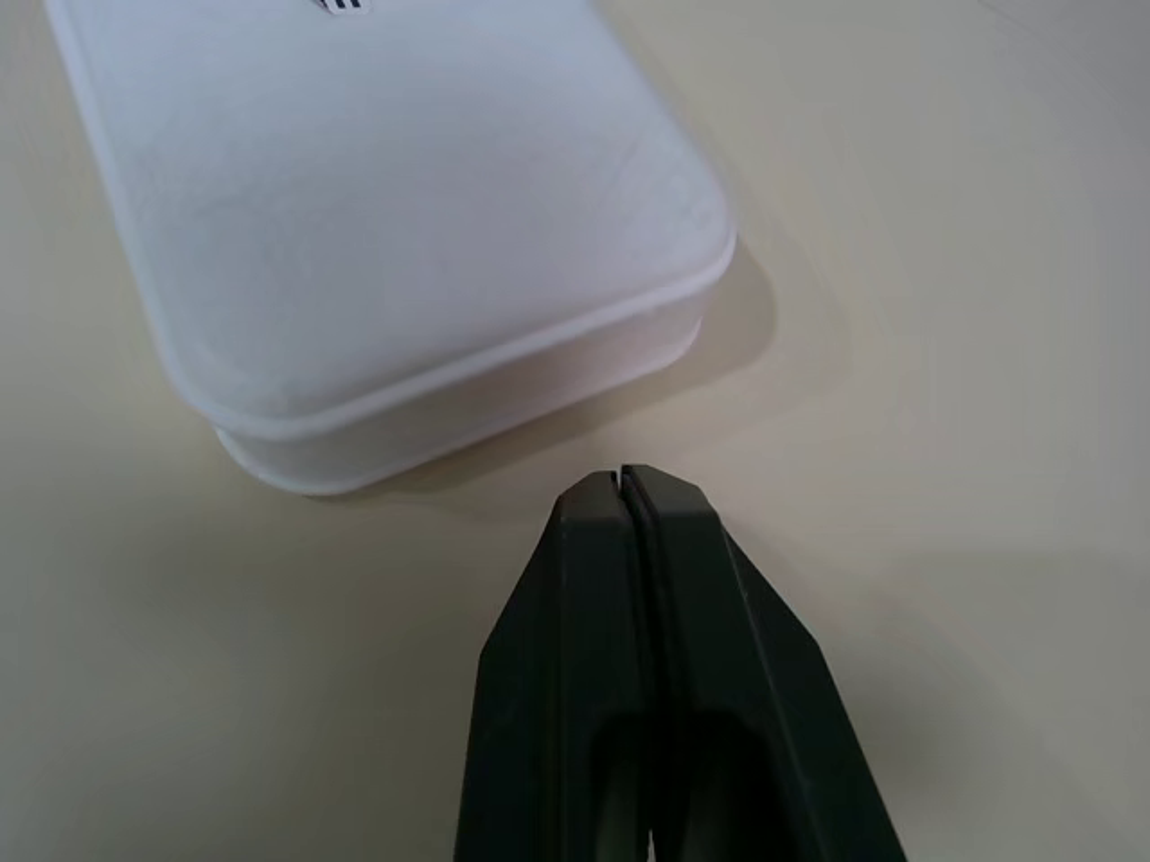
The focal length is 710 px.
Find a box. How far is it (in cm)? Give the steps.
Position in the image: (398, 216)
Edge pixels: (132, 268), (655, 92)
Size in the image = √((655 - 132)² + (268 - 92)²) = 552 px
True size ≈ 7.6 cm
Depth = focal length · true size / size in the image = 710 · 7.6 / 552 = 9.8 cm
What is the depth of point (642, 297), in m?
0.092
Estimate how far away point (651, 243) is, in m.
0.094
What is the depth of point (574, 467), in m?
0.108
